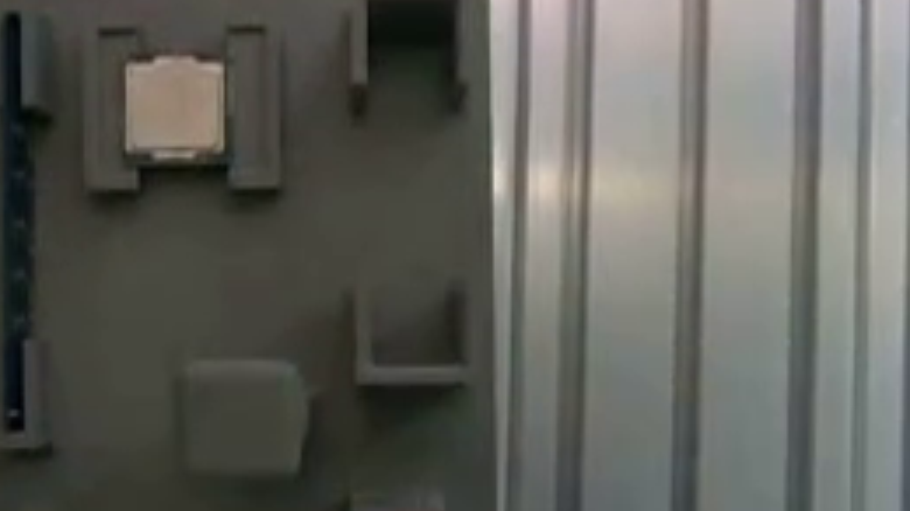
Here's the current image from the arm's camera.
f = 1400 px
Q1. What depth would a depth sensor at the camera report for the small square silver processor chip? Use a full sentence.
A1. The distance between the camera and the small square silver processor chip comes out to 0.459m.

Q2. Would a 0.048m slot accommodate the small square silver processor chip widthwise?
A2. yes

